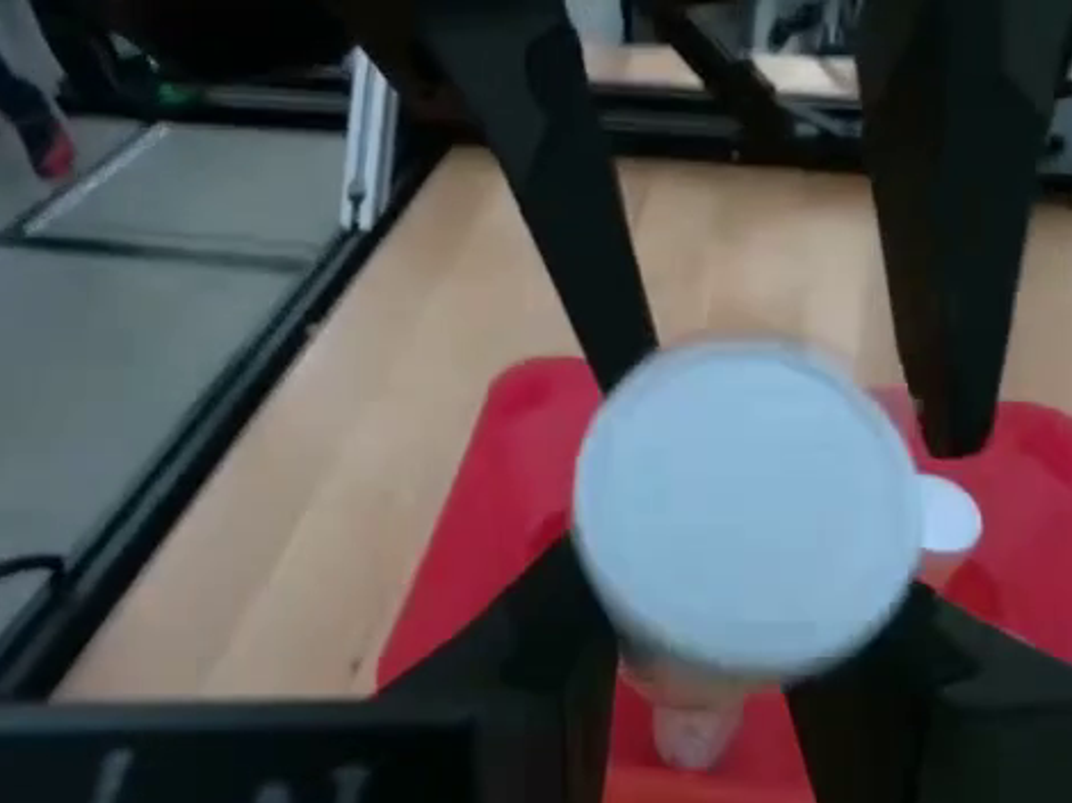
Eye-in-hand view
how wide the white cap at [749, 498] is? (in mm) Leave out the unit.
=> 26
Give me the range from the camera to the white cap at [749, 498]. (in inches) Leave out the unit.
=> 2.1
